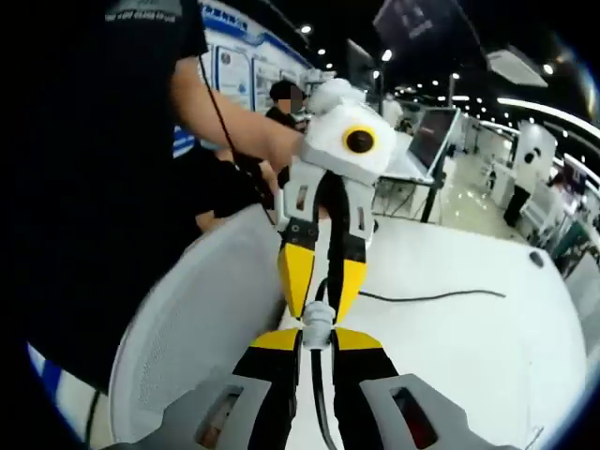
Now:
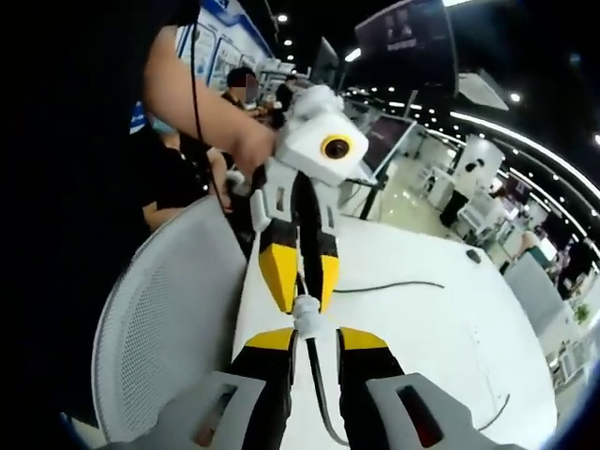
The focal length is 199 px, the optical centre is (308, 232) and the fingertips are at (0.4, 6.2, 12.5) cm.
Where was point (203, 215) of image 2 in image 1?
[250, 222]
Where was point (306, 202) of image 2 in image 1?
[334, 202]
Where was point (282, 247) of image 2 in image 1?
[296, 248]
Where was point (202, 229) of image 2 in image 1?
[249, 236]
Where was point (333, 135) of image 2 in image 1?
[352, 127]
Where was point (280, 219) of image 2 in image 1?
[299, 219]
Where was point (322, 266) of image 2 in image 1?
[344, 271]
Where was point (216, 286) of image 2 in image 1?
[262, 292]
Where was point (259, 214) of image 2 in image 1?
[278, 213]
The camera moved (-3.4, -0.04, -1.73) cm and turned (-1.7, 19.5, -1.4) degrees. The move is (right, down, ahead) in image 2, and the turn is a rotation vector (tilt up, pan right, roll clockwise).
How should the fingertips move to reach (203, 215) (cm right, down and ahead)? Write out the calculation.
In image 1: (250, 222)
Lens distortion: too large to triangulate
Depth ≈ 29.8 cm
Right of the camera ≈ -17.4 cm
Down from the camera ≈ -2.9 cm
Offset = (right, down, depth) - fingertips = (-17.4, -2.9, 29.8) - (0.4, 6.2, 12.5) = (-17.8, -9.1, 17.3) cm
If I closed now, would that point be between the fingertips? no
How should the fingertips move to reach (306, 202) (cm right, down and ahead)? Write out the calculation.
In image 1: (334, 202)
Lens distortion: small
Corrected for the turn = (334, 202) rotated by (1.7, -19.5, 1.4) degrees = (266, 195)
Disparity in x = 266 - 306 = -40 px
Pixels from centre = 266 - 308 = -42 px
Depth = (focal length × move right - pixels from centre × move ahead) / disparity = (199 × (-3.4) - (-42) × (-1.73)) / (-40) = (-676.6 - 72.66) / (-40) = -749.26 / (-40) = 18.7 cm
Right of the camera = (x - centre x) × depth / focal length = (306 - 308) × 18.7 / 199 = -0.2 cm
Down from the camera = (y - centre y) × depth / focal length = (202 - 232) × 18.7 / 199 = -2.8 cm
Offset = (right, down, depth) - fingertips = (-0.2, -2.8, 18.7) - (0.4, 6.2, 12.5) = (-0.6, -9.0, 6.2) cm
If I closed now, would that point be between the fingertips? no
